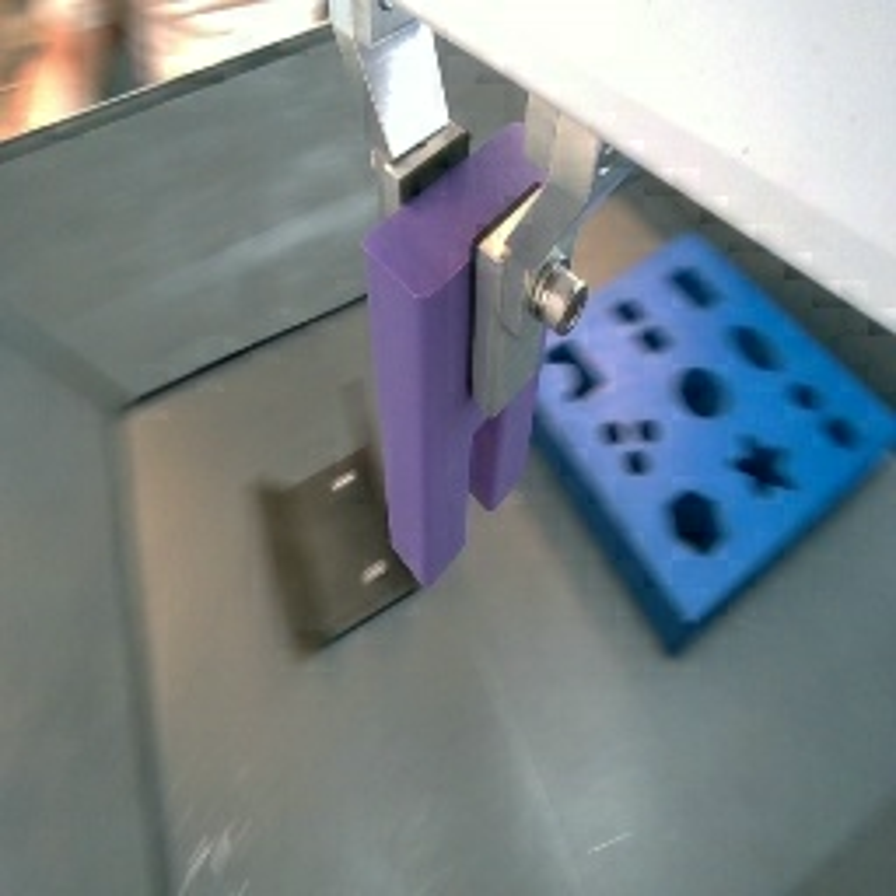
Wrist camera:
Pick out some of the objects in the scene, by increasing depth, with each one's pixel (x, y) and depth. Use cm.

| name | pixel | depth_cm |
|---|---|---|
| metal bracket | [526, 281] | 11.2 |
| blue shape sorting board | [694, 428] | 43.8 |
| metal bracket | [327, 537] | 46.9 |

